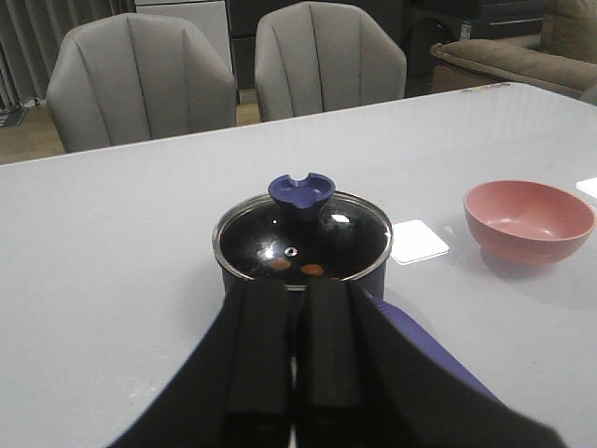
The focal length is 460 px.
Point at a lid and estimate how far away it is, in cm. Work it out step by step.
Pixel: (293, 233)
Opposite edges: (213, 248), (384, 214)
Size in pixels = sqrt((384 - 213)^2 + (248 - 214)^2) = 174 px
True size ≈ 17.0 cm
Depth = focal length * true size / size in pixels = 460 * 17.0 / 174 = 44.9 cm
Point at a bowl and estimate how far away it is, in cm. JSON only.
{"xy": [527, 223], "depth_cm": 55.1}
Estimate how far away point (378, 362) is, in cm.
7.6
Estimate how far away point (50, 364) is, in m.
0.42
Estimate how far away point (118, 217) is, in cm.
64.8
